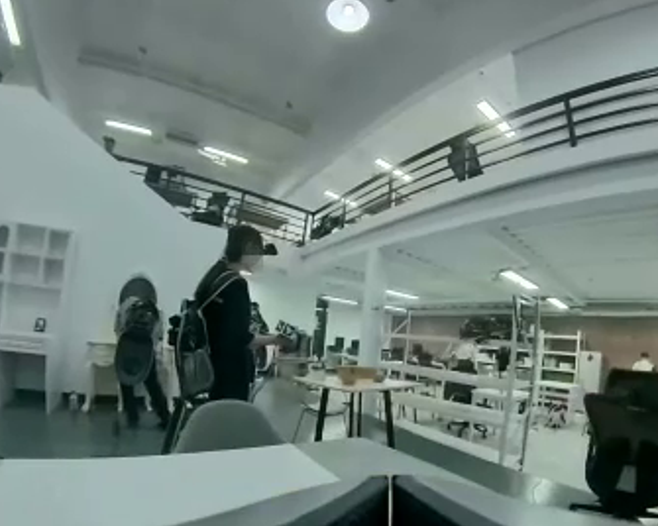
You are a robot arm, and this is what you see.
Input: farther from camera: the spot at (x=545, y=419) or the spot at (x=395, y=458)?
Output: The spot at (x=545, y=419)
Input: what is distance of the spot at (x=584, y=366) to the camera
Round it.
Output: 4.5 m
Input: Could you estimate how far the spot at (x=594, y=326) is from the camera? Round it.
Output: 4.7 m
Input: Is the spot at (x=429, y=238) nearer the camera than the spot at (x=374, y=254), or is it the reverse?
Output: The spot at (x=429, y=238)
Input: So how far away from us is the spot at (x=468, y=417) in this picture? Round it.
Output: 2.5 m
